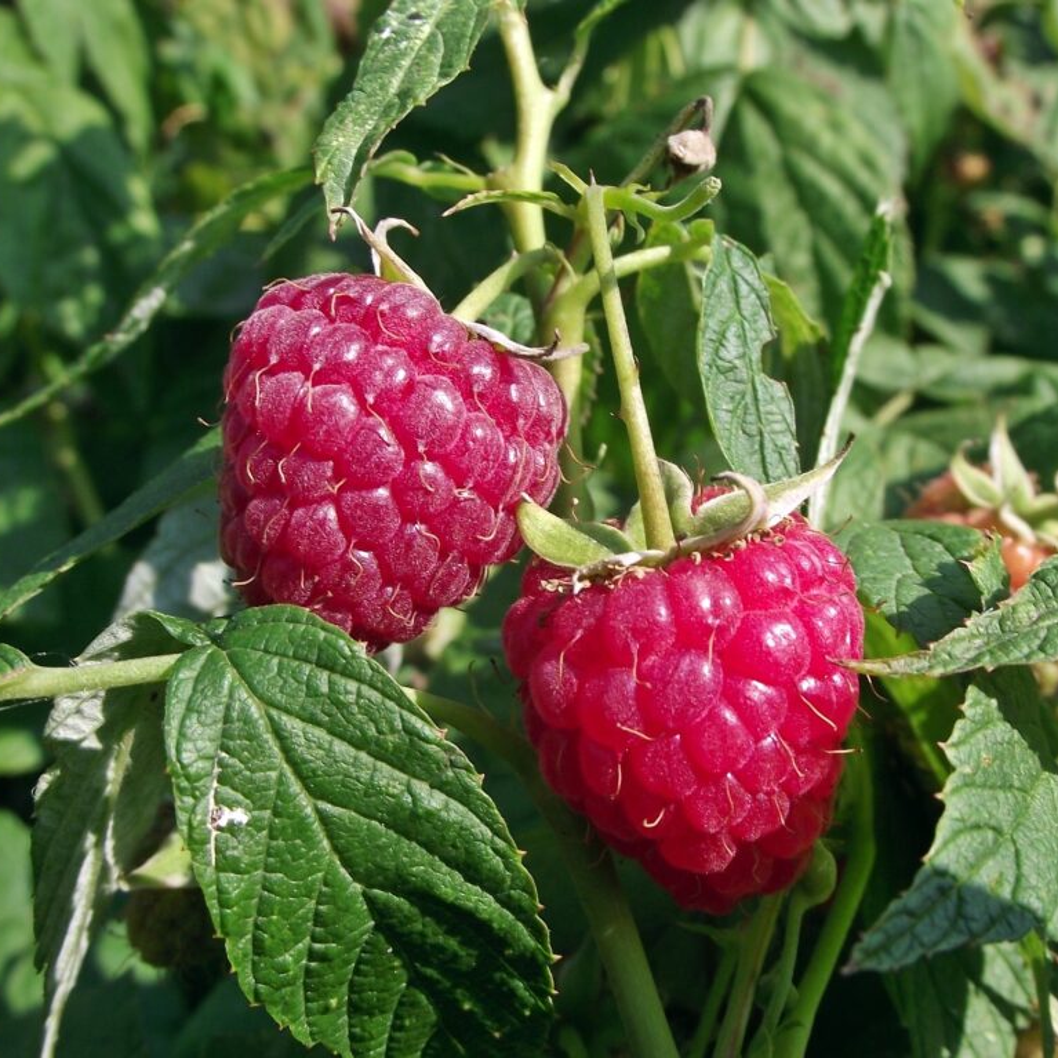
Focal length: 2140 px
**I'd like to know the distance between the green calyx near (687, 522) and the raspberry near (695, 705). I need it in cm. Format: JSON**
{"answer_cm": 1.1}

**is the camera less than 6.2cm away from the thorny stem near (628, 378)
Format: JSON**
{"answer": false}

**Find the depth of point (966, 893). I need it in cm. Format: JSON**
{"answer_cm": 11.8}

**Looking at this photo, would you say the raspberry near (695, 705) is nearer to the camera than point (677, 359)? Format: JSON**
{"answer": true}

